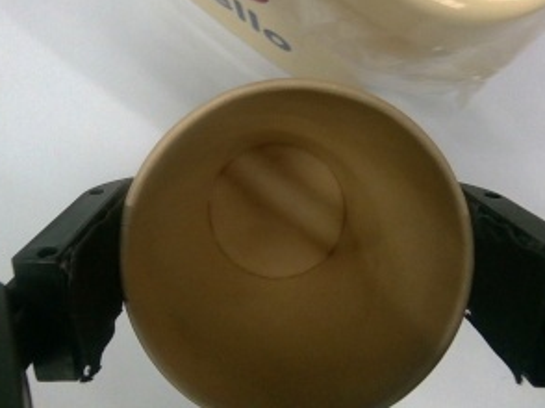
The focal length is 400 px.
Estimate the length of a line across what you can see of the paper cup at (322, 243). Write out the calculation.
True size ≈ 6.8 cm
Edges: (123, 243), (471, 243)
Size in pixels = 471 − 123 = 348 px
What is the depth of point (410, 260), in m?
0.10
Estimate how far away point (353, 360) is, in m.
0.09
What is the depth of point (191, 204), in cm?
12.8
